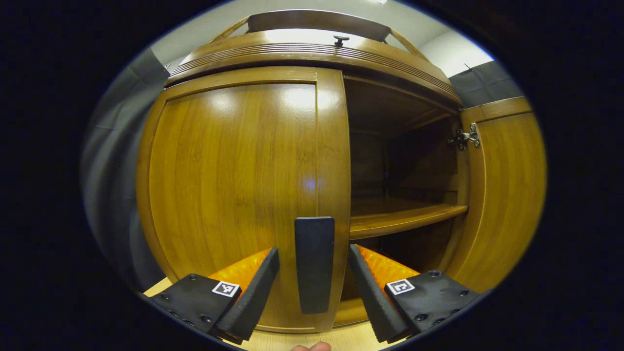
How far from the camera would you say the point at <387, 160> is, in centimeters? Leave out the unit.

52.5

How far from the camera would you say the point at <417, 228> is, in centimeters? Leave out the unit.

34.6

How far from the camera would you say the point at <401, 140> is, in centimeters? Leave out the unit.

43.2

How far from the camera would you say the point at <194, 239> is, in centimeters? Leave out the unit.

12.6

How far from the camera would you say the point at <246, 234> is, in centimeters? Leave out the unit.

13.5

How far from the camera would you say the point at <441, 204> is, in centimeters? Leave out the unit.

25.1

